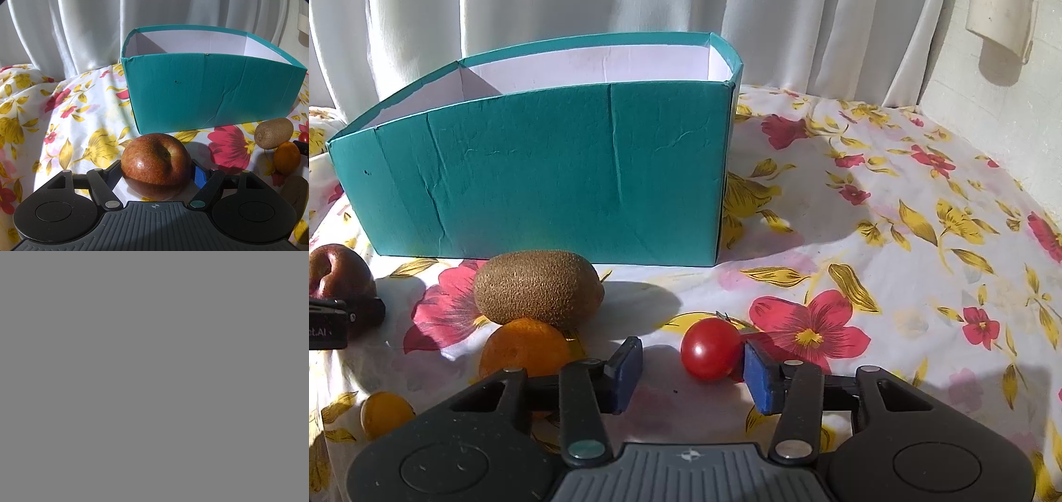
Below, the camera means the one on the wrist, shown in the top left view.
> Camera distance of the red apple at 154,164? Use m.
0.10
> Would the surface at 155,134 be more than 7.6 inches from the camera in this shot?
nope
